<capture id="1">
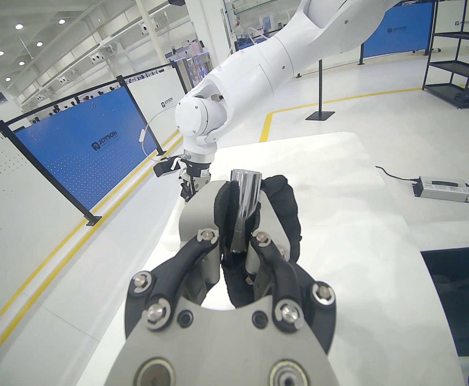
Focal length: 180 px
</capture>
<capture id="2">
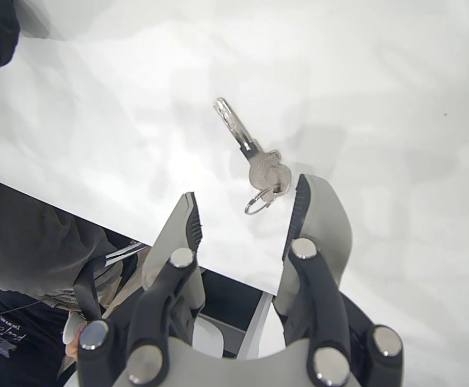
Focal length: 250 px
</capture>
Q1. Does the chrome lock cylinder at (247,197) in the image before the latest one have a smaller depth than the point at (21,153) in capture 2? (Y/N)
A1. Y.

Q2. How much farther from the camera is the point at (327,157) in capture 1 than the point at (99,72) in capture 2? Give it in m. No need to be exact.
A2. 0.4

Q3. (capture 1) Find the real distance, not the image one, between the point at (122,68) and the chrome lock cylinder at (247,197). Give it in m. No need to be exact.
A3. 6.6

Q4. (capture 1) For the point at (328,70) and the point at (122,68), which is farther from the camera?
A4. point at (122,68)

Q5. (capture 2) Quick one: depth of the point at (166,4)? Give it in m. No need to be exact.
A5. 0.1

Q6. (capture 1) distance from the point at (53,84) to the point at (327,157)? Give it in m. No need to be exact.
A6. 6.7

